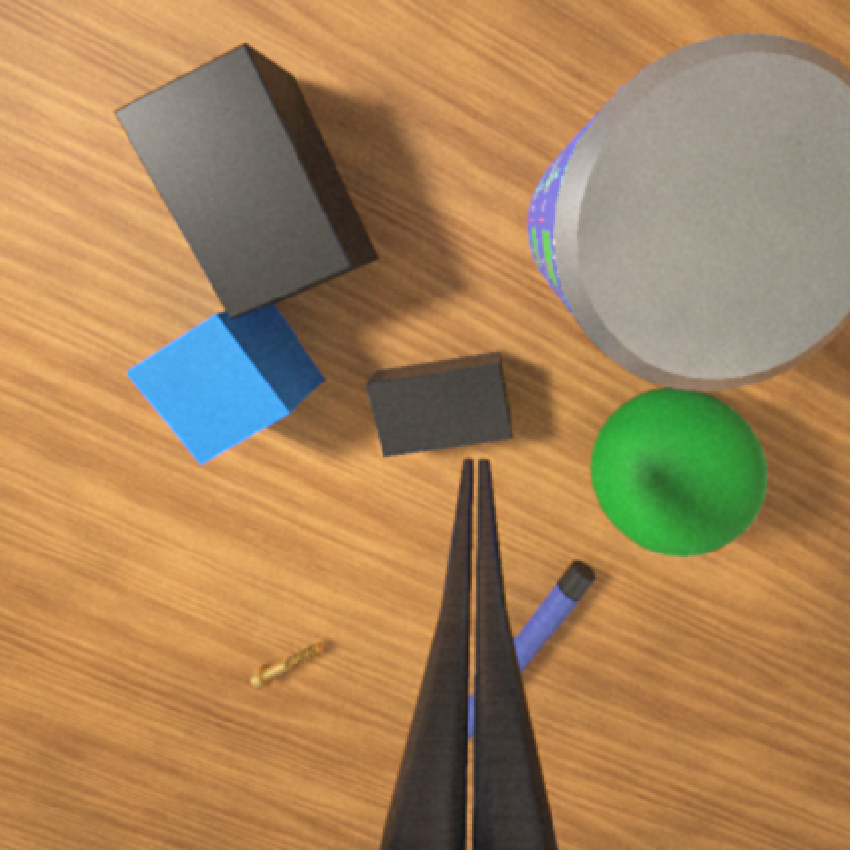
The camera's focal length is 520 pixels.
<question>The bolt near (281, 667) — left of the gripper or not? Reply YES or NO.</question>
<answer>YES</answer>
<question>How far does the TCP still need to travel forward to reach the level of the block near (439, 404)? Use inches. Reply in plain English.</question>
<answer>Counting only the direction the gripper points, the block near (439, 404) is ahead of the jaw tips by 3.0 in.</answer>
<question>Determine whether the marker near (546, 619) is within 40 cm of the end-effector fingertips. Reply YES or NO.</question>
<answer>YES</answer>
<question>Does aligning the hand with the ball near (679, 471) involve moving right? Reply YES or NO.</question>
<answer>YES</answer>
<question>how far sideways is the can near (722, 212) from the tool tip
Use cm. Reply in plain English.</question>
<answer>The side-to-side move that centers the gripper on the can near (722, 212) is 4.7 cm right.</answer>
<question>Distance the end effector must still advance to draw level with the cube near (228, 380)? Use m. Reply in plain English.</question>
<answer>Along where the gripper points, the separation between its tips and the cube near (228, 380) is 0.064 m.</answer>
